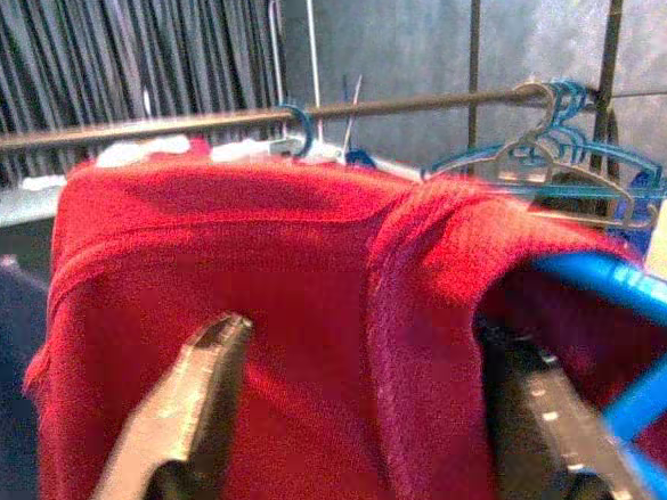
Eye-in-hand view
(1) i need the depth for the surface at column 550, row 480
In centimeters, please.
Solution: Approx. 6.8 centimeters.
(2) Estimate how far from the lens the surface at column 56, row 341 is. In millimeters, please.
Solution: Approx. 106 millimeters.
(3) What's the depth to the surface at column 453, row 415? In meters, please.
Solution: Approx. 0.084 meters.
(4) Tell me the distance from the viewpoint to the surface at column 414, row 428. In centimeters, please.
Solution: Approx. 8.6 centimeters.
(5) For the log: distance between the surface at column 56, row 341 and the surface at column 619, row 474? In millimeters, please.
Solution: Approx. 113 millimeters.
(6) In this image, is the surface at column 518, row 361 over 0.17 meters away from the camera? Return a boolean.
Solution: False
